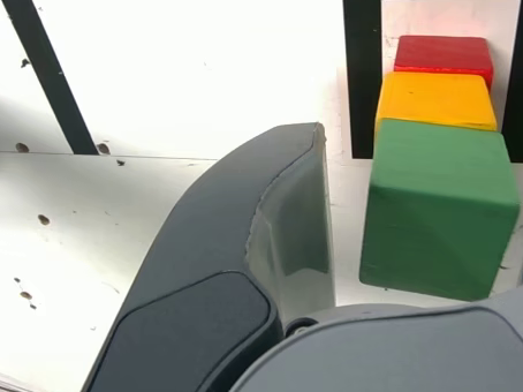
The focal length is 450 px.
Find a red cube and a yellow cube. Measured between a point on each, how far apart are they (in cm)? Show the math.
Red cube: at (421, 53), depth ≈ 19.5 cm
Yellow cube: at (444, 99), depth ≈ 16.1 cm
Difference in the image plane ≈ 2.5 cm
Depth difference = 19.5 - 16.1 = 3.4 cm
Straight-line distance = √(difference in the image plane² + depth difference²) = √(2.5² + 3.4²) = 4.2 cm
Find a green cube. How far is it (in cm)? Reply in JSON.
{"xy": [444, 197], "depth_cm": 11.7}
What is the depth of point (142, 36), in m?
0.24
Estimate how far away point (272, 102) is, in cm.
24.9
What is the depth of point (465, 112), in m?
0.15
